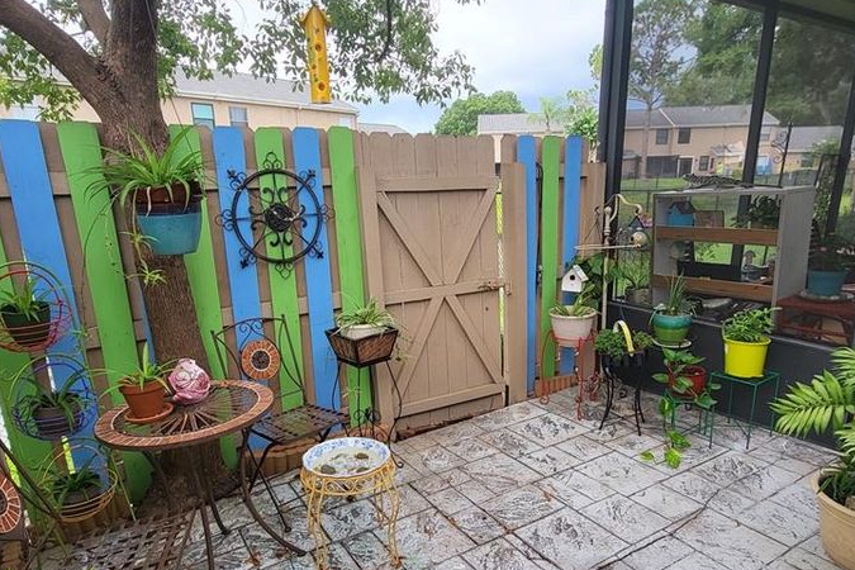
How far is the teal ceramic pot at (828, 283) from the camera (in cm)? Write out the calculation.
Opposite edges: (806, 282), (844, 282)
True size ≈ 23.8 cm
Apparent size = 844 - 806 = 38 px
Focal length ≈ 530 px
Distance = focal length * true size / apparent size = 530 * 23.8 / 38 = 331.9 cm
